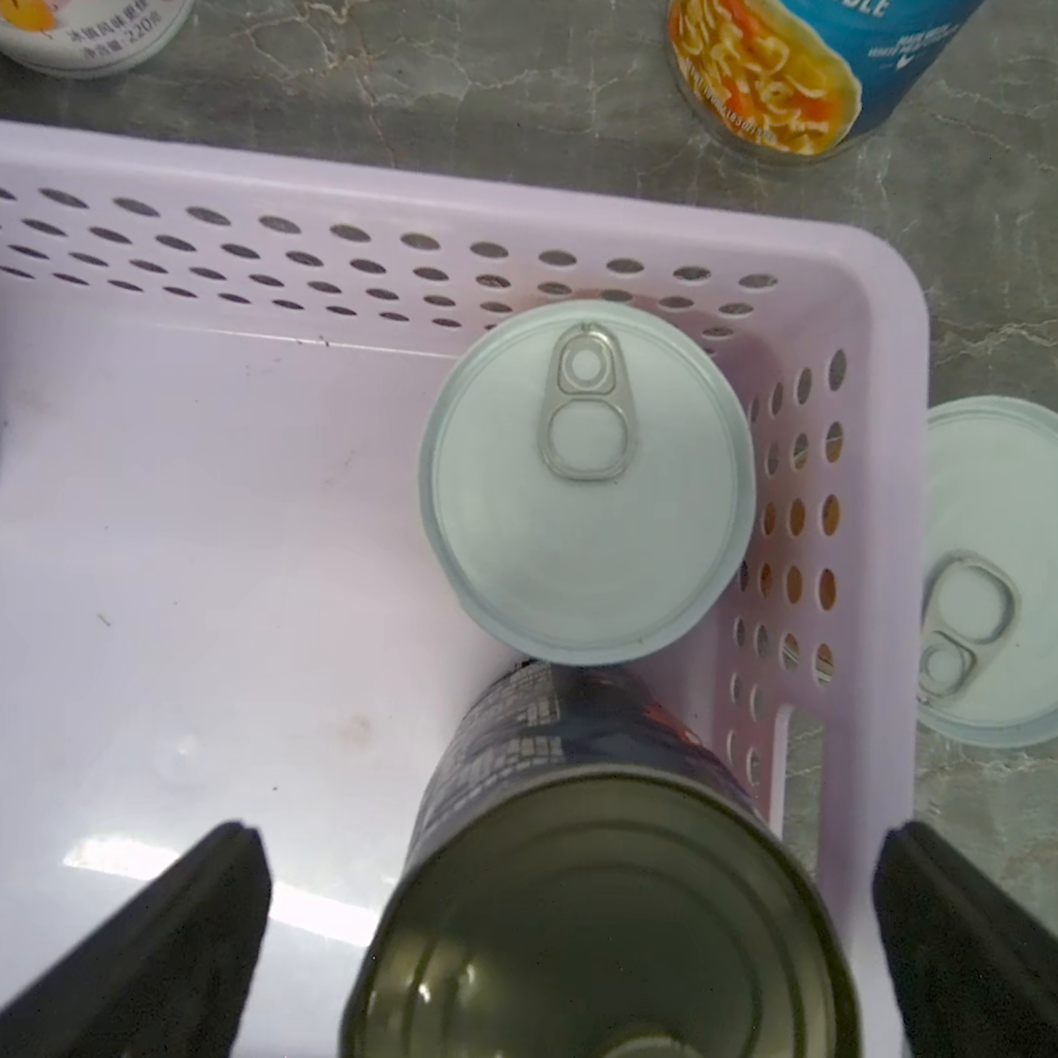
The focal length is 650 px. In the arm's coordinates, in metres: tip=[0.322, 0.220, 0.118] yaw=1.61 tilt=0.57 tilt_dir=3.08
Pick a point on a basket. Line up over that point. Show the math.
Basket: pixel (188, 641)
Where the gripper would land: (566, 868)
Gap right in the image ≈ -0.106 m
Gap up in the image ≈ 0.020 m
Image right, in the arm's axes = (cos(yaw), sin(yaw)) = (cos(1.61), sin(1.61)) = (-0.039, 0.999)
Image up, in the arm's axes = (-sin(yaw), cos(yaw)) = (-0.999, -0.039)
Move = gap right × image right + gap up × image up = -0.106 × (-0.039, 0.999) + 0.020 × (-0.999, -0.039) = (-0.016, -0.107) m
New position = tip + move = (0.322, 0.220) + (-0.016, -0.107) = (0.306, 0.113) m
Length of the move = √((-0.016)² + (-0.107)²) = 0.108 m
Lined up before moving (within 0.02 m)? 0.108 ≥ 0.02, so no
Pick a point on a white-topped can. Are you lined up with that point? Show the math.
White-topped can: pixel (590, 451)
Where the gripper would land: (566, 868)
Gap right in the image ≈ 0.008 m
Gap up in the image ≈ 0.065 m
Image right, in the arm's axes = (cos(yaw), sin(yaw)) = (cos(1.61), sin(1.61)) = (-0.039, 0.999)
Image up, in the arm's axes = (-sin(yaw), cos(yaw)) = (-0.999, -0.039)
Move = gap right × image right + gap up × image up = 0.008 × (-0.039, 0.999) + 0.065 × (-0.999, -0.039) = (-0.065, 0.005) m
New position = tip + move = (0.322, 0.220) + (-0.065, 0.005) = (0.257, 0.225) m
Length of the move = √((-0.065)² + 0.005²) = 0.065 m
Lined up (within 0.02 m)? 0.065 ≥ 0.02, so no
